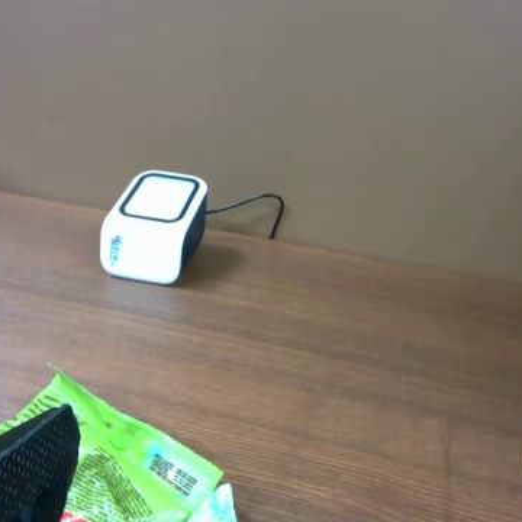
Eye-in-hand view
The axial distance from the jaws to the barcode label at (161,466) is 12 centimeters.
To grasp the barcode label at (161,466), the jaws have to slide left.
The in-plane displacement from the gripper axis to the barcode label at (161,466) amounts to 8 centimeters left and 15 centimeters down.
